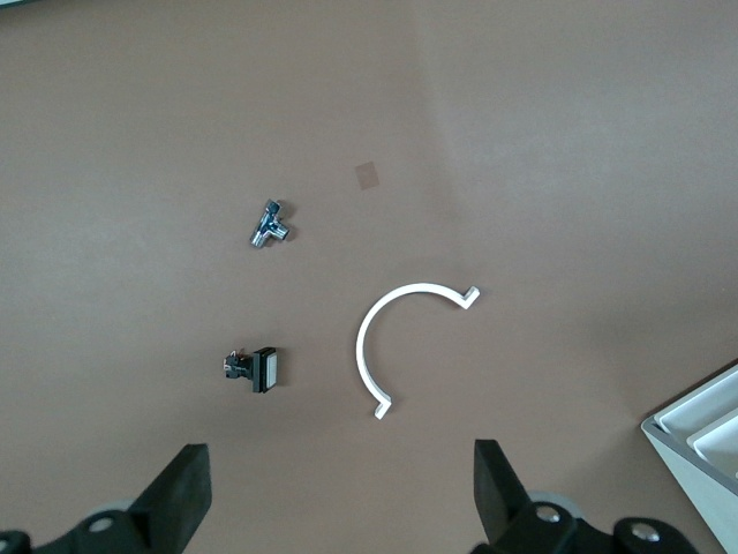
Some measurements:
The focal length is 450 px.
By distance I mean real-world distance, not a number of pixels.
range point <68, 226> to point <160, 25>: 0.28 m.
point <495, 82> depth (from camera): 0.53 m.
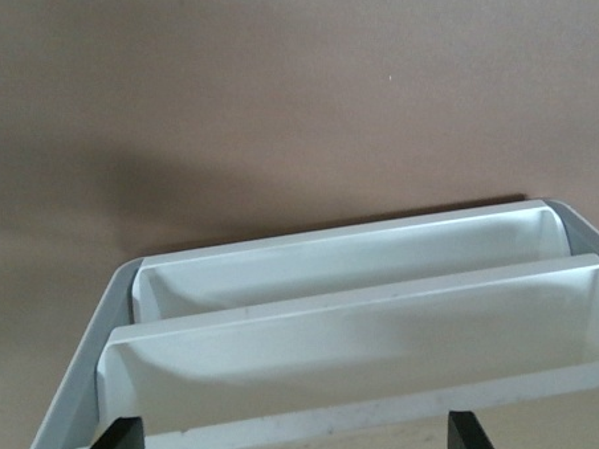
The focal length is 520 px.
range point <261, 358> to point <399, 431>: 0.09 m.
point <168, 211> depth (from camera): 0.31 m.
